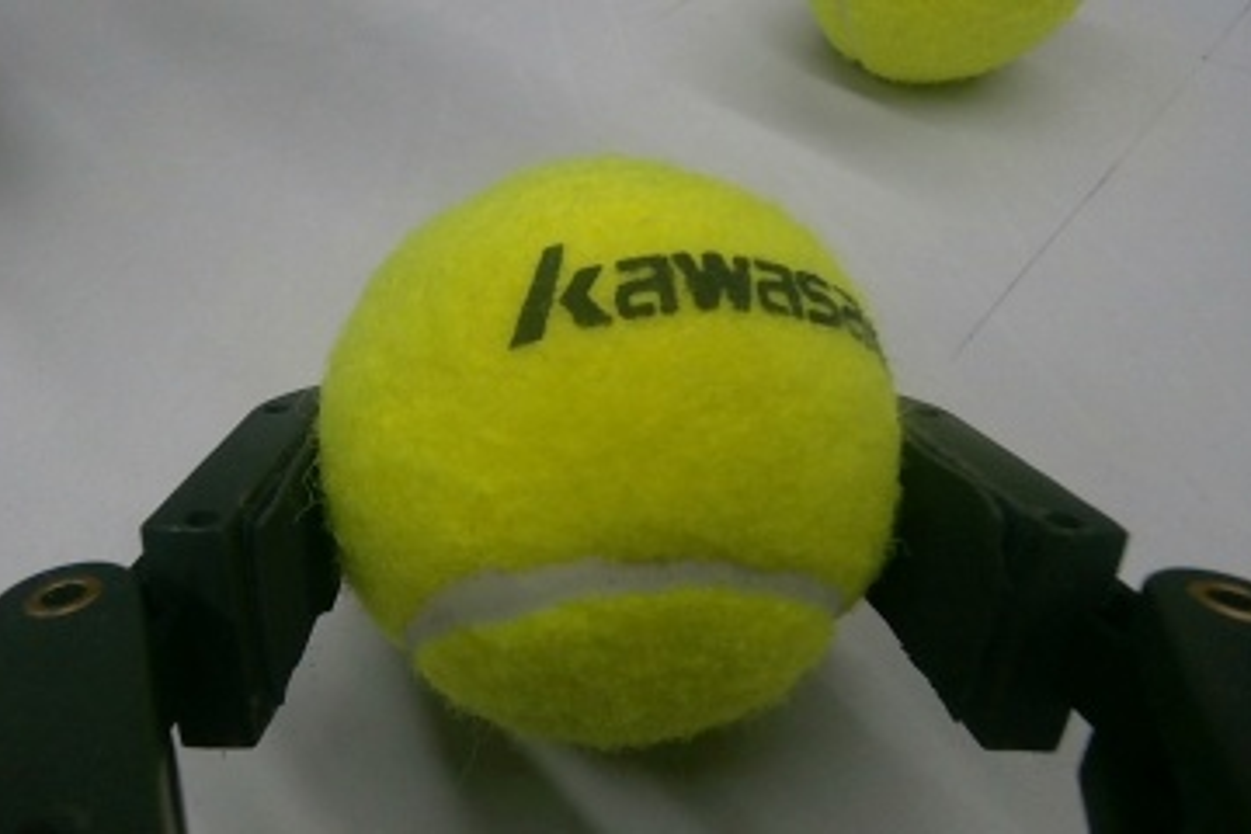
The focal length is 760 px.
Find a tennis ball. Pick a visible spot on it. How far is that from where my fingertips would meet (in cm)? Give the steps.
Where the fingertips would meet: at (589, 474), depth ≈ 11.2 cm
Tennis ball: at (609, 418), depth ≈ 5.9 cm
Ahead = object depth − fingertip depth = 5.9 − 11.2 = -5.3 cm
Right of the fingertips ≈ -0.3 cm
Down from the fingertips ≈ -0.8 cm
Distance = √(ahead² + right² + down²) = √((-5.3)² + (-0.3)² + (-0.8)²) = 5.4 cm
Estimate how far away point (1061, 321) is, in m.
0.144
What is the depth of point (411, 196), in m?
0.172
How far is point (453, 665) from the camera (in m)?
0.070
